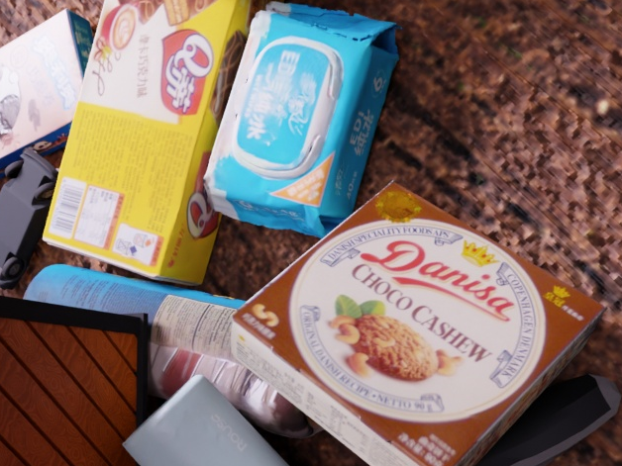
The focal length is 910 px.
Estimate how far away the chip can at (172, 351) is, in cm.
61.5
